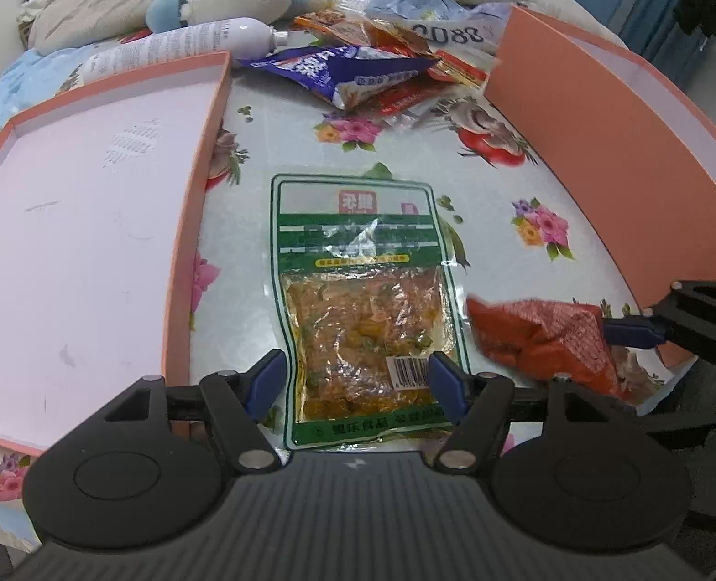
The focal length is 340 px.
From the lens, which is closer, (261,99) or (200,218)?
(200,218)

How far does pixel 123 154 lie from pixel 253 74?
156mm

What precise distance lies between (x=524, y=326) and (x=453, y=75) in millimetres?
294

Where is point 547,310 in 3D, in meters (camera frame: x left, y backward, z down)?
(-0.097, -0.157, 0.011)

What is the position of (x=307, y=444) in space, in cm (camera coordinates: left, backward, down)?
(2.3, -14.8, 7.2)

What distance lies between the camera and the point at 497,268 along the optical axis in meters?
0.209

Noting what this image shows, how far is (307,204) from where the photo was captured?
0.215 m

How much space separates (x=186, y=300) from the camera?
0.535 feet

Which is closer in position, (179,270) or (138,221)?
(179,270)

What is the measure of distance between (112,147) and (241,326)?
0.717 feet

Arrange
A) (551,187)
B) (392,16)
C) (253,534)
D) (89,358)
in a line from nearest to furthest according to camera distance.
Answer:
(253,534) < (89,358) < (551,187) < (392,16)

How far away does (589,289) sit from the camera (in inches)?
8.29

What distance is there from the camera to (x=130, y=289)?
17.3 centimetres

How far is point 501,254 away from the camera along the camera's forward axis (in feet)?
0.706

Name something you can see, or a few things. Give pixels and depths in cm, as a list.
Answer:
- green-bordered pouch (363,293): 18.7 cm
- flowered tabletop (238,296): 18.0 cm
- white bottle (207,38): 24.5 cm
- shallow tray (207,143): 20.9 cm
- taller box wall (600,143): 20.4 cm
- blue-and-white packet (340,68): 23.0 cm

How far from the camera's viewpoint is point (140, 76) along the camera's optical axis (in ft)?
0.813

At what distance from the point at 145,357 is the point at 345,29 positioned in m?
0.345

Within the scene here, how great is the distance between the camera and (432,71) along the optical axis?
28.4cm
